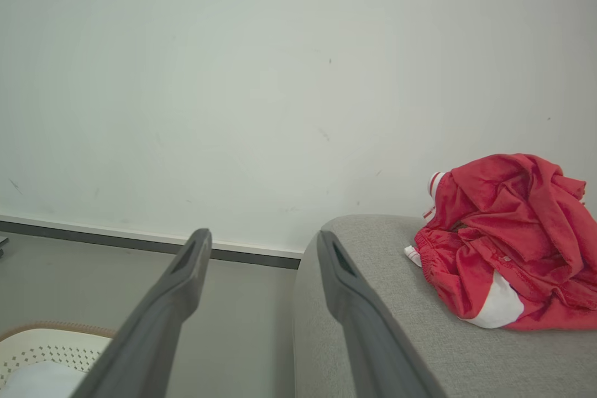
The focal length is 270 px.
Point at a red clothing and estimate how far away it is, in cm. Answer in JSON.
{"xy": [511, 249], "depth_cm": 27.5}
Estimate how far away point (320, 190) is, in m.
0.742
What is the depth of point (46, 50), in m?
0.618
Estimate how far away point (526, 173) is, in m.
0.281
